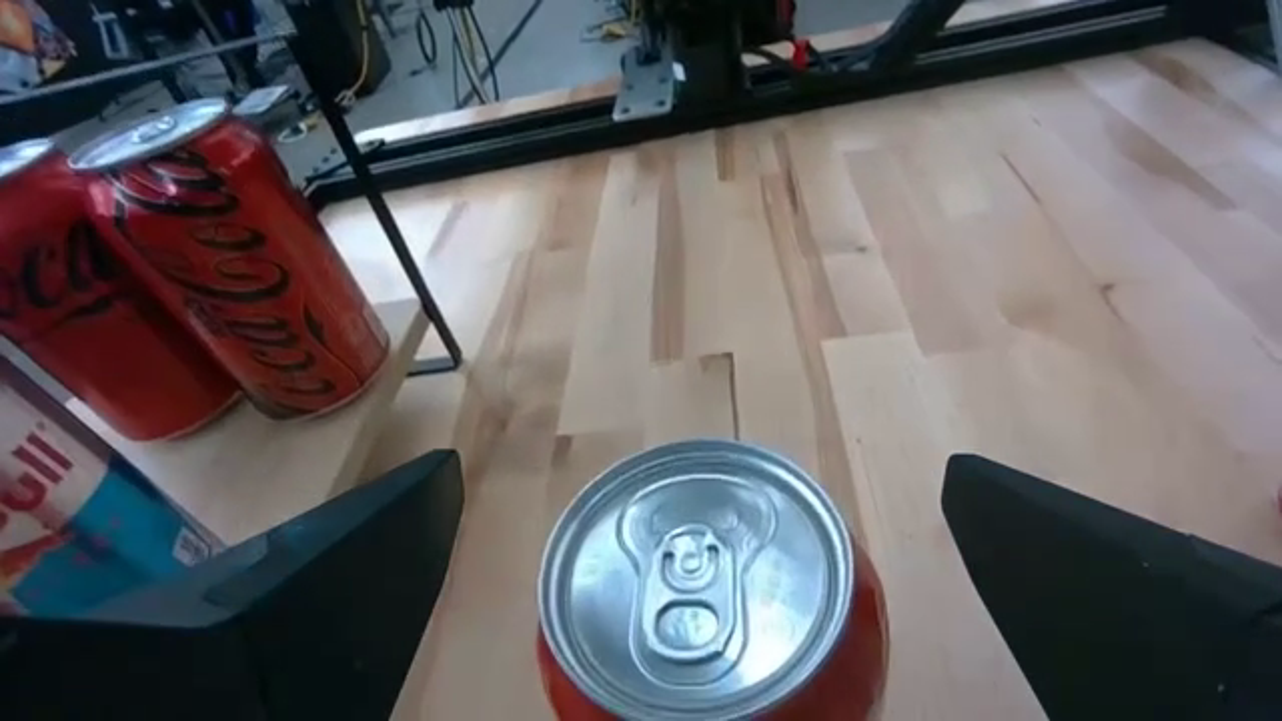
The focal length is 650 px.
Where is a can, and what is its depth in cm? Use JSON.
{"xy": [714, 601], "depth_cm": 10.5}
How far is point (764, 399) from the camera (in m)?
0.301
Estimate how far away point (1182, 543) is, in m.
0.072
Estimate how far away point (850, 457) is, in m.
0.266
